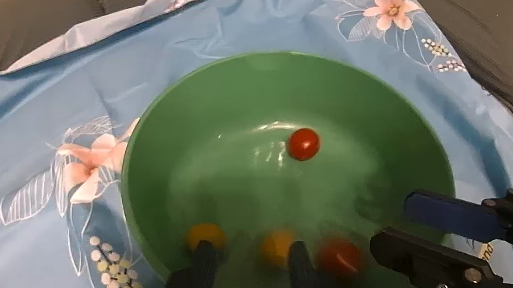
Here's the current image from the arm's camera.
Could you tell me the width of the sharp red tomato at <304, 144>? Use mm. 31 mm.
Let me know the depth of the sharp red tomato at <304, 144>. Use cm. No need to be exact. 23 cm.
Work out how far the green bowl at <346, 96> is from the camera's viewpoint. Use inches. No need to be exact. 9 in.
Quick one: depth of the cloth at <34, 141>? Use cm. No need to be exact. 27 cm.
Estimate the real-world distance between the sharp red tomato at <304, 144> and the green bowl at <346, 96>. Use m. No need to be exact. 0.06 m.
